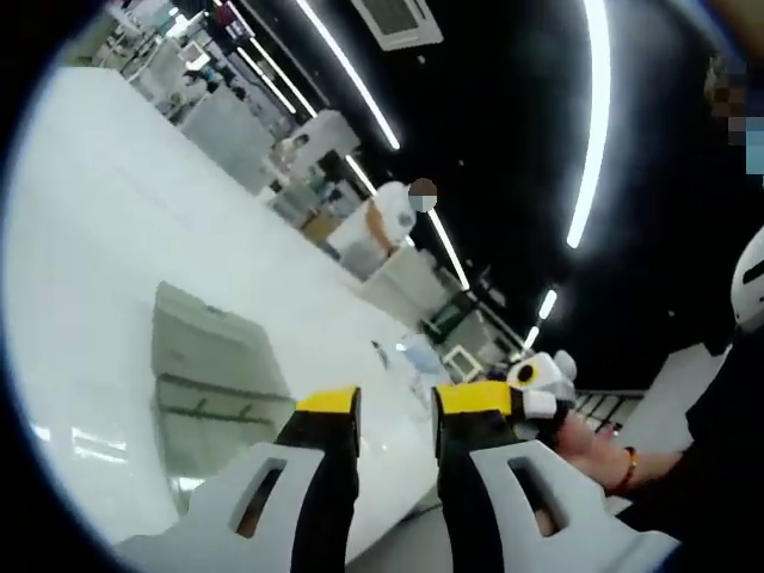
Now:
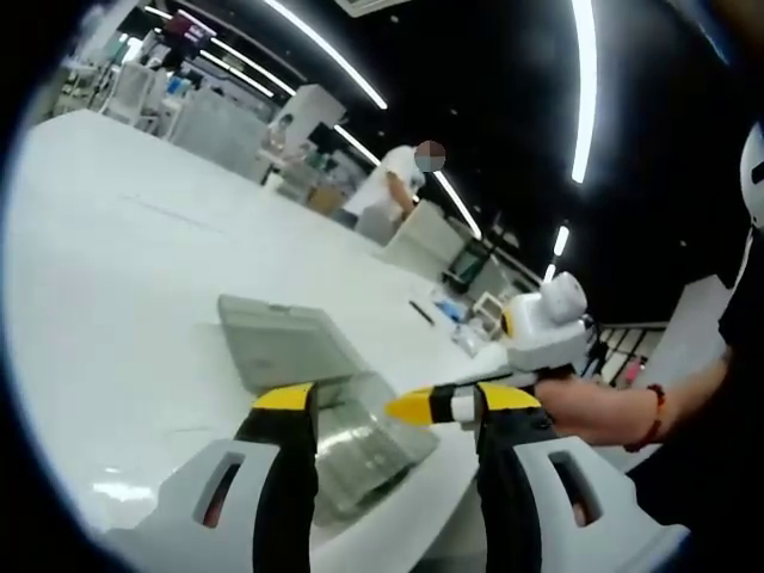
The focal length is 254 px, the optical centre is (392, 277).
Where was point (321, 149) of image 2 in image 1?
[328, 177]
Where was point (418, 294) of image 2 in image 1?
[384, 336]
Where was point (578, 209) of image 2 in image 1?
[569, 274]
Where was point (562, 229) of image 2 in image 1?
[551, 293]
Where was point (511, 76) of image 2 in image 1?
[523, 134]
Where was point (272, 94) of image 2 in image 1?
[295, 111]
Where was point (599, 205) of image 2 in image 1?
[591, 272]
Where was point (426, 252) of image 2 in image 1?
[406, 296]
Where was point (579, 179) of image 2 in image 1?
[574, 245]
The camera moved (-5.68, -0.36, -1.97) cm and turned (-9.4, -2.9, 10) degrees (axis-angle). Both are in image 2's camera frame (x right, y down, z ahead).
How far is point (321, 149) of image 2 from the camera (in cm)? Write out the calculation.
Match in image 1: (328, 177)
Lens distortion: too large to triangulate
Depth: about 348.8 cm
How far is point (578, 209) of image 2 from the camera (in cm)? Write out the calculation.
Match in image 1: (569, 274)
Lens distortion: too large to triangulate
Depth: about 302.9 cm
